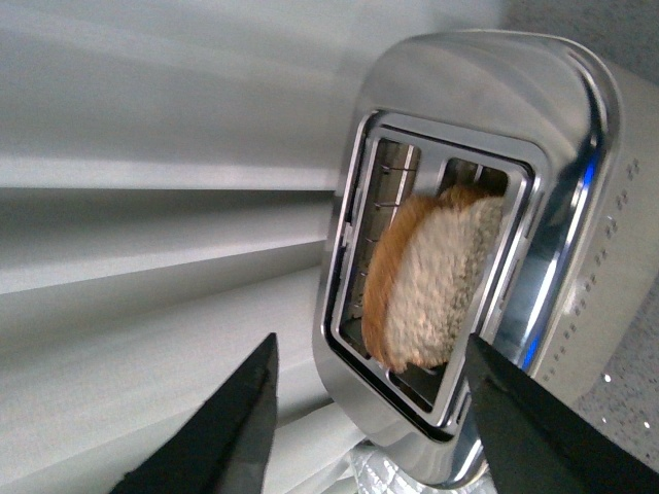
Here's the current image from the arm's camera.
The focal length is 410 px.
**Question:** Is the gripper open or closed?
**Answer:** The gripper is open.

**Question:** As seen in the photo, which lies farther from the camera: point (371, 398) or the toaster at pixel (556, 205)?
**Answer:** point (371, 398)

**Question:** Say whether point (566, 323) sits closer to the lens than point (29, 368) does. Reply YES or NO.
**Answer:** YES.

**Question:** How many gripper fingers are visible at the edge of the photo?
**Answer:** Two fingers

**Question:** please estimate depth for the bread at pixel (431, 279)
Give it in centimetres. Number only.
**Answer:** 20.3

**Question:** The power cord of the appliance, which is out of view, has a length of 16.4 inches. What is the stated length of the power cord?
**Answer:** 16.4 inches

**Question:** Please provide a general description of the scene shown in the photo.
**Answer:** A shiny metal toaster with pale sides stands on a dark, speckled surface, with a piece of bread at its top opening. Pale, smooth, ridged shapes fill the left side of the view. Dark gripper fingers are visible along the bottom edge.

